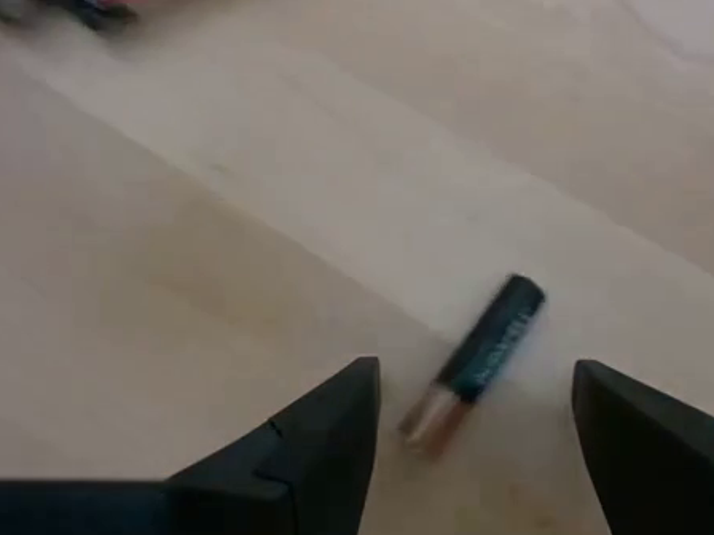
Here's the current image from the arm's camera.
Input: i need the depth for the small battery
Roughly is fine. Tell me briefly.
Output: Maybe 10 centimeters.
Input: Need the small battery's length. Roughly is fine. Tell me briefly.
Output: It comes to about 4 centimeters.
